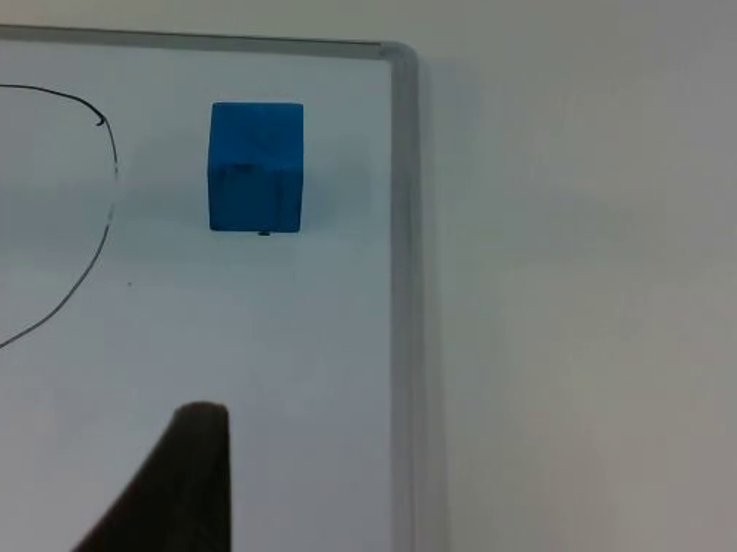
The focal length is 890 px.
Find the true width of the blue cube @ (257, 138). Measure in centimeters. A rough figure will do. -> 5 centimeters
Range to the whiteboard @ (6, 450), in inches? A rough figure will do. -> 16 inches
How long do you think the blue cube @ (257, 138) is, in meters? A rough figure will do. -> 0.07 meters
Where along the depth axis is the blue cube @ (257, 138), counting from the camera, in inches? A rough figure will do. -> 18 inches
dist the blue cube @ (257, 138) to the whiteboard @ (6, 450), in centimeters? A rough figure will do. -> 19 centimeters
